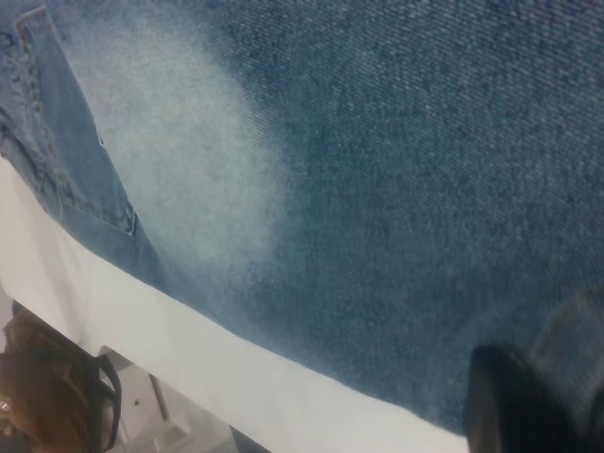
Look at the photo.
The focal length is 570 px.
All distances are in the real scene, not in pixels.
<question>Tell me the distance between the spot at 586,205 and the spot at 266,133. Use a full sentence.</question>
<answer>A string stretched from the spot at 586,205 to the spot at 266,133 would measure 9.4 centimeters.</answer>
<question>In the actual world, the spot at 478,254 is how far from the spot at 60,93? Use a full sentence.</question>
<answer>The segment joining the spot at 478,254 and the spot at 60,93 has a length of 26.4 centimeters.</answer>
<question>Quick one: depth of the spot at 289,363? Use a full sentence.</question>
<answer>The estimated depth of the spot at 289,363 from the camera is 24.8 centimeters.</answer>
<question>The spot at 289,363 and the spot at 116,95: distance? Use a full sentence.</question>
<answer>The Euclidean distance from the spot at 289,363 to the spot at 116,95 measures 13.4 centimeters.</answer>
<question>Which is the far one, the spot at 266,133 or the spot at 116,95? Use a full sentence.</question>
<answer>Looking at the spot at 266,133 and the spot at 116,95, the one further back is the spot at 116,95.</answer>
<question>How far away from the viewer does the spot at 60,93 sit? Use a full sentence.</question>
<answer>The spot at 60,93 lies at roughly 32.2 centimeters from the camera.</answer>
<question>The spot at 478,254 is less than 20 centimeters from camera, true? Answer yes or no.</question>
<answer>Yes.</answer>
